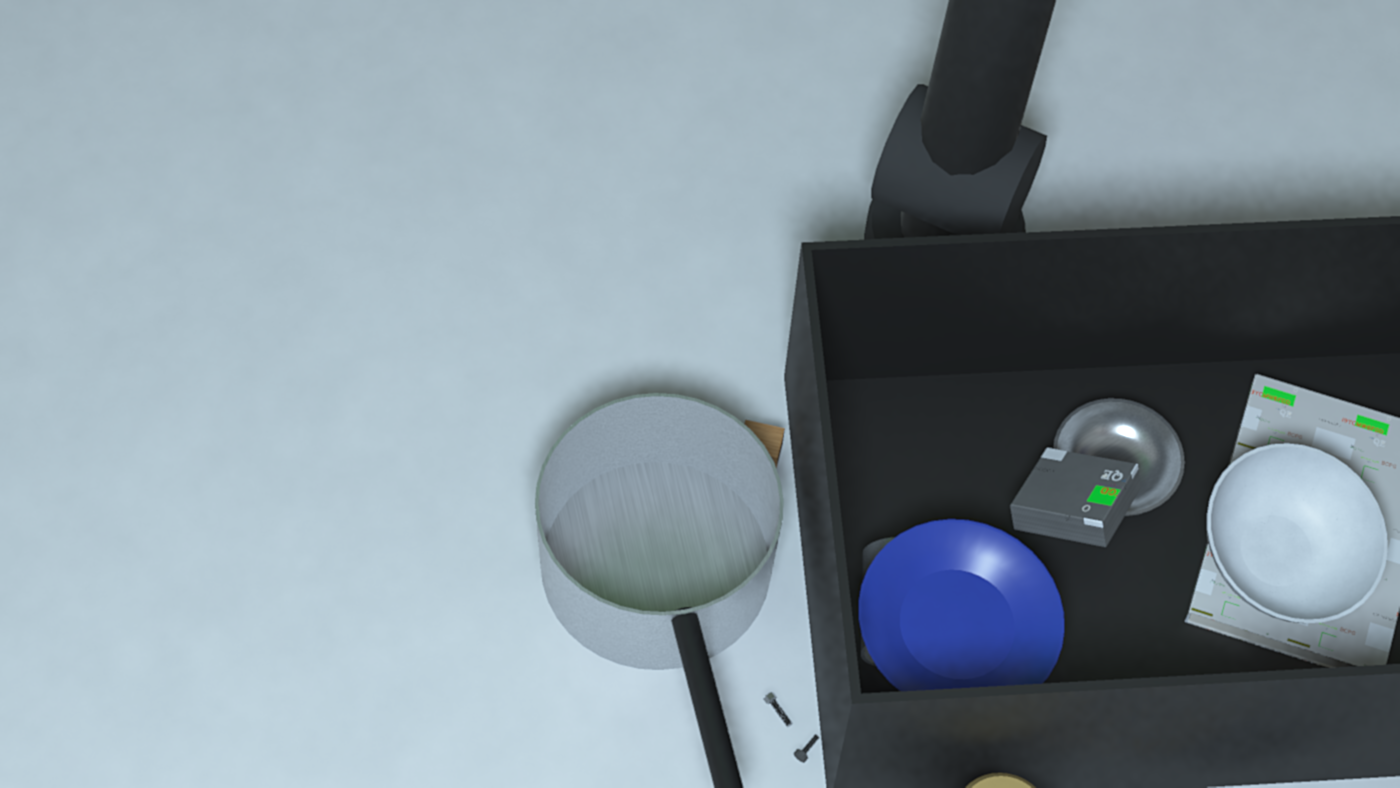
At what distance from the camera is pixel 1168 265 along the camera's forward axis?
2.268m

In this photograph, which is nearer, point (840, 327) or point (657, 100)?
point (840, 327)

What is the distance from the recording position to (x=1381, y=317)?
2372mm

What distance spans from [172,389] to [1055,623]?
2.567ft

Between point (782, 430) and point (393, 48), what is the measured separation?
54.4 cm

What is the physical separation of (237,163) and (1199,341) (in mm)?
874

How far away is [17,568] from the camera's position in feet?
7.492

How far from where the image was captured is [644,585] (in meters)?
2.293

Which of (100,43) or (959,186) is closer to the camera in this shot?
(959,186)

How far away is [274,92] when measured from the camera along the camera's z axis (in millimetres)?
2526

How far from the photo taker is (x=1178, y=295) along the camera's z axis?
7.586 feet

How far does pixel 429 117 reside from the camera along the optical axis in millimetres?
2518

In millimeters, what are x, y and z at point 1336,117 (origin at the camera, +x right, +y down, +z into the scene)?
(592, -257, 2556)

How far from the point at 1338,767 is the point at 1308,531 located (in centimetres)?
21.0

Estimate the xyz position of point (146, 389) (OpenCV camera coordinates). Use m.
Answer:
(-0.478, -0.004, 2.370)

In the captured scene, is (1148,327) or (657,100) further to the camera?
(657,100)

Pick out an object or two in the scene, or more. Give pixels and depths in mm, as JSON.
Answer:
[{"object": "bowl", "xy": [1296, 533], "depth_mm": 2307}]

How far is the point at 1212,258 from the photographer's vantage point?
7.425 feet
